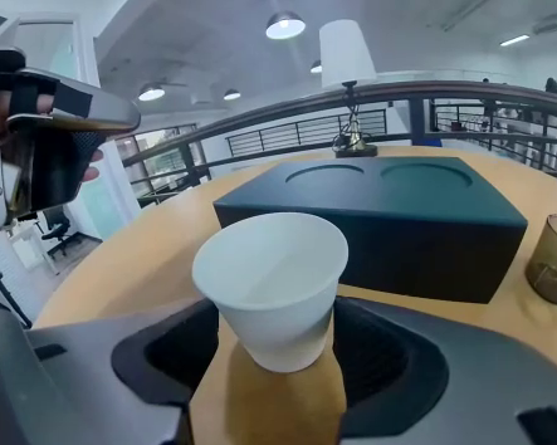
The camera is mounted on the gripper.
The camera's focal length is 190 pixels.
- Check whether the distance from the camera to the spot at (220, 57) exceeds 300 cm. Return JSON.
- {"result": true}
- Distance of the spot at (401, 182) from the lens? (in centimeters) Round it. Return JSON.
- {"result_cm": 14}
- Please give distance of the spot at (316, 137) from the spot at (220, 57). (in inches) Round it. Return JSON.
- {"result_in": 138}
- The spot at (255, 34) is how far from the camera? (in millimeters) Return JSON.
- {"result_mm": 3188}
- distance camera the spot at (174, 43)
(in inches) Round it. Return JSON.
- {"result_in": 102}
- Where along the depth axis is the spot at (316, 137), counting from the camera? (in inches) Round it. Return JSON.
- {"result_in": 212}
